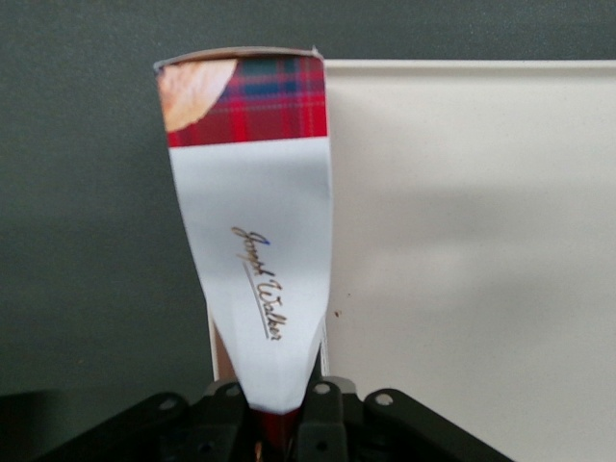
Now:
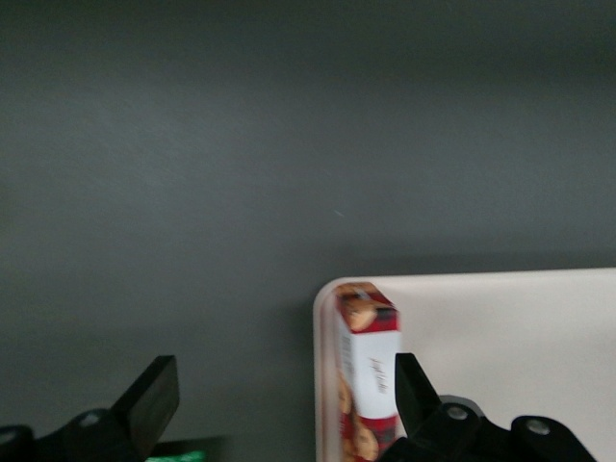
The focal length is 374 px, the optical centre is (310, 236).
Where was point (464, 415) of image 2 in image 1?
on the gripper
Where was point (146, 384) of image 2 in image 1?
on the gripper
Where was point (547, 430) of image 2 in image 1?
on the gripper
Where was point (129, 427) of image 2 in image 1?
on the gripper
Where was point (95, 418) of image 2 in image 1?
on the gripper
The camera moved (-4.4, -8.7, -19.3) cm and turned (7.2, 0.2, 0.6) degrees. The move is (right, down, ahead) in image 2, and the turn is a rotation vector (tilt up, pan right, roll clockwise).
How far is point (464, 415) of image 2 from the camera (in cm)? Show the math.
Same point in image 1: it moves with the camera, so can't triangulate
Estimated depth ≈ 10.1 cm
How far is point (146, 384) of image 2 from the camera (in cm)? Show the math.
Same point in image 1: it moves with the camera, so can't triangulate
Estimated depth ≈ 12.3 cm
